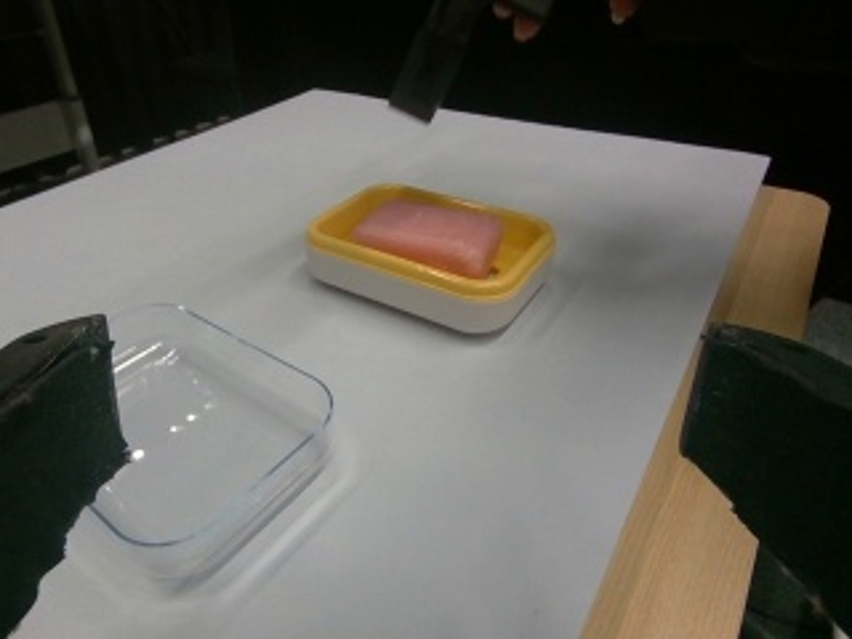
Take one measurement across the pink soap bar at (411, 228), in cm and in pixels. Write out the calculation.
Real size ~ 7.8 cm
Edges: (364, 217), (496, 250)
Apparent size = sqrt((496 - 364)**2 + (250 - 217)**2) = 136 px
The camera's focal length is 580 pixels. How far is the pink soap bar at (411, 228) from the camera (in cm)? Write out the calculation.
Distance = focal length * real size / apparent size = 580 * 7.8 / 136 = 33.3 cm
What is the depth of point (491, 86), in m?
0.976
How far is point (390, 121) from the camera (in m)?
0.633
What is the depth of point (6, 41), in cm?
185.0
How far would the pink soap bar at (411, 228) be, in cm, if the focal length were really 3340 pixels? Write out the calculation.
Distance = focal length * real size / apparent size = 3340 * 7.8 / 136 = 191.6 cm
